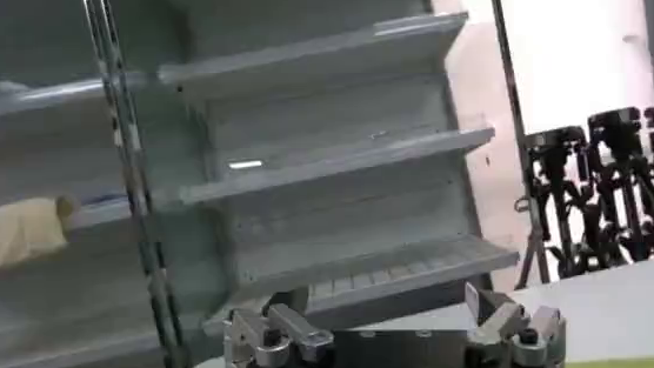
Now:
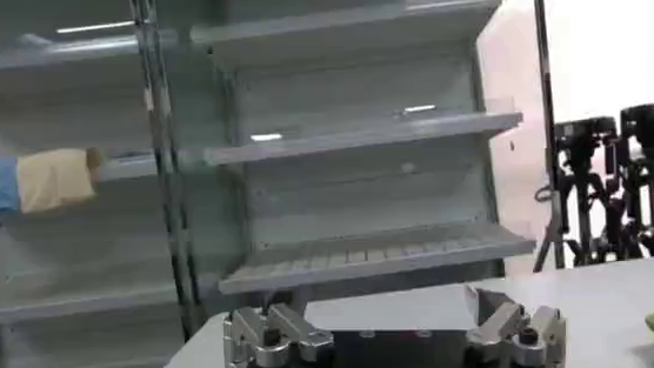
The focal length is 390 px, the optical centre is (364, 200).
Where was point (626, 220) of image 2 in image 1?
[603, 223]
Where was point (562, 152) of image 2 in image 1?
[536, 162]
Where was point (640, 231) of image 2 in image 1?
[618, 232]
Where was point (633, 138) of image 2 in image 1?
[602, 143]
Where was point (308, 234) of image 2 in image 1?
[293, 264]
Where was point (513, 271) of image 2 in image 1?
[500, 283]
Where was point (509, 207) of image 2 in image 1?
[491, 220]
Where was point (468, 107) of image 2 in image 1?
[442, 125]
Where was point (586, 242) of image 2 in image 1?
[568, 248]
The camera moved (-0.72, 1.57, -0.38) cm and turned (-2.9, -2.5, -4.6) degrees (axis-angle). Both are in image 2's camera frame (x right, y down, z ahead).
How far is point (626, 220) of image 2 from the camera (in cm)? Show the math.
Match in image 1: (603, 223)
Lens distortion: small
With the camera's turn undone = (603, 223) rotated by (2.9, 2.5, 4.6) degrees = (624, 224)
Parallax in y = 224 - 220 = 4 px, too small to triangulate
Estimated depth: about 124.8 cm
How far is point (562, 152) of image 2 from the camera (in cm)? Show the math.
Match in image 1: (536, 162)
Lens distortion: small
With the camera's turn undone = (536, 162) rotated by (2.9, 2.5, 4.6) degrees = (561, 156)
Parallax in y = 156 - 152 = 4 px, too small to triangulate
Estimated depth: about 129.6 cm
